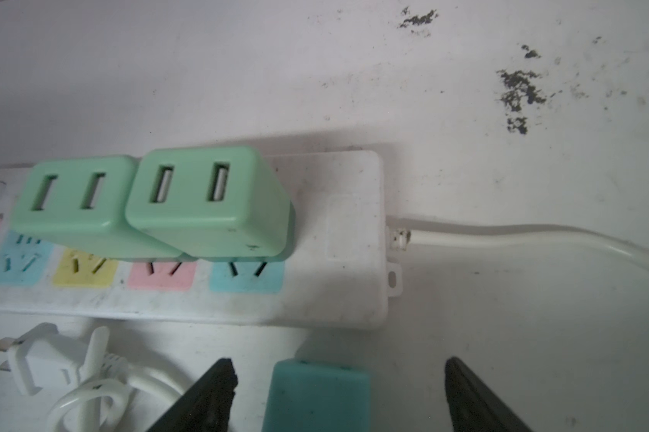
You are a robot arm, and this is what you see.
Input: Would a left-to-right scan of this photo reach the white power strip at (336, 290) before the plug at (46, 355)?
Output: no
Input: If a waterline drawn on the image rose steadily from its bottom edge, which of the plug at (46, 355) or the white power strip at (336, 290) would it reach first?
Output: the plug
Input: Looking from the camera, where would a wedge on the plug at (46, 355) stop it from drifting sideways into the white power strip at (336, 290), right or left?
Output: right
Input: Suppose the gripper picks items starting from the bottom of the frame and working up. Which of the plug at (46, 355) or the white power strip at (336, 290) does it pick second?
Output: the white power strip
